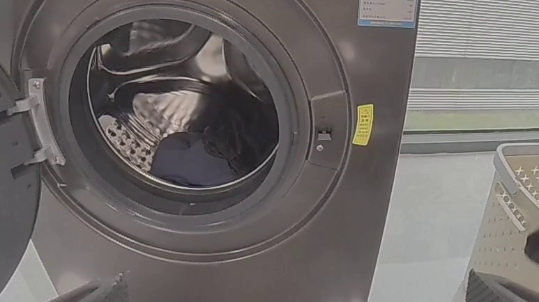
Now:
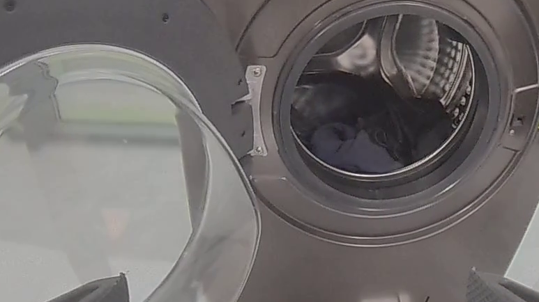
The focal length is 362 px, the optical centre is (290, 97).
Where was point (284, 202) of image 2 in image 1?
[101, 213]
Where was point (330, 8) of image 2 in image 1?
[84, 18]
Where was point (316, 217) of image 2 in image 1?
[126, 228]
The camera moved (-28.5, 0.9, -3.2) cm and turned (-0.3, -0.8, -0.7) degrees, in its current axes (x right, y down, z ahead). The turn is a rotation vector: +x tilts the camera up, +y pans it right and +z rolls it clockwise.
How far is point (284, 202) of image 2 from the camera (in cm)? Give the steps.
In image 1: (101, 213)
Lens distortion: too large to triangulate
Depth ≈ 53.5 cm
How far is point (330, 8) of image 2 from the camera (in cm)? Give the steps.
In image 1: (84, 18)
Lens distortion: too large to triangulate
Depth ≈ 42.5 cm
